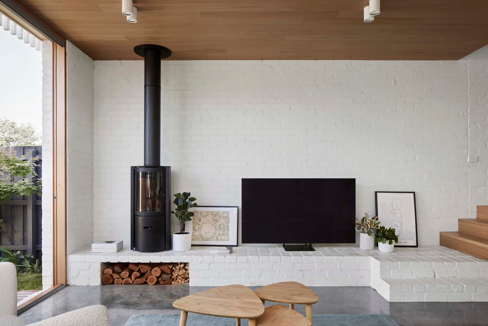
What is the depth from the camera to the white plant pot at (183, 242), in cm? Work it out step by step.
Edge pixels: (183, 232), (183, 251)
Physical span parallel to the image plane ≈ 22.2 cm
Span in the image = 251 − 232 = 19 px
Focal length ≈ 310 px
Distance from the camera = focal length × physical span ÷ span in the image = 310 × 22.2 ÷ 19 = 362.2 cm
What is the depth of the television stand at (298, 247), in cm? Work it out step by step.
Edge pixels: (283, 247), (313, 247)
Physical span parallel to the image plane ≈ 35.5 cm
Span in the image = 313 − 283 = 30 px
Distance from the camera = focal length × physical span ÷ span in the image = 310 × 35.5 ÷ 30 = 366.8 cm
